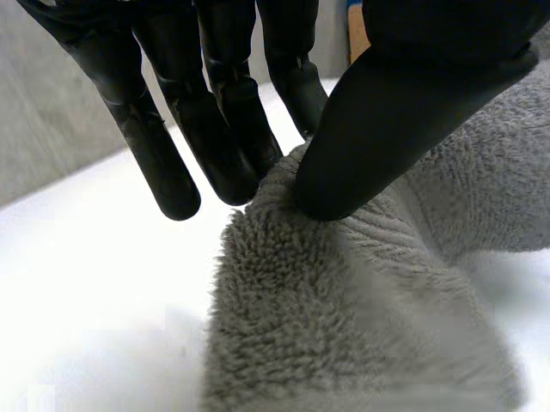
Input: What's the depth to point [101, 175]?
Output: 61 cm
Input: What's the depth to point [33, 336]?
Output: 30 cm
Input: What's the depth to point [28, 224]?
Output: 49 cm
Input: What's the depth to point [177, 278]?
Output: 33 cm
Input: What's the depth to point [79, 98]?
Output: 63 cm
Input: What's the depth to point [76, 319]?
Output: 31 cm
